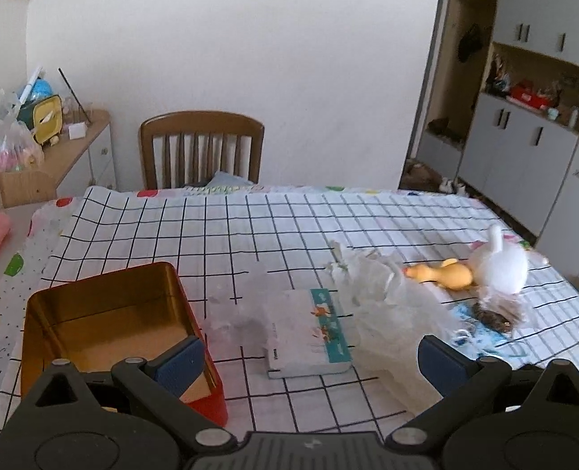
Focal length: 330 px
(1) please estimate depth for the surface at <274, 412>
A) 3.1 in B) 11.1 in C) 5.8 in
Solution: B
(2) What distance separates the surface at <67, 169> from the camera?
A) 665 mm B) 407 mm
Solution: A
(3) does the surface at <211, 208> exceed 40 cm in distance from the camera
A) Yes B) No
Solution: A
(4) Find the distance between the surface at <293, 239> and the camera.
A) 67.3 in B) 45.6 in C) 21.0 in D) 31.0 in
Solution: C
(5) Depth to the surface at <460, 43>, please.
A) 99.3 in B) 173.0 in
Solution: A
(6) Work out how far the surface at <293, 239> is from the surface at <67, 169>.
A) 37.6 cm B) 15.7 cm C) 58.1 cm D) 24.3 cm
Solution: C
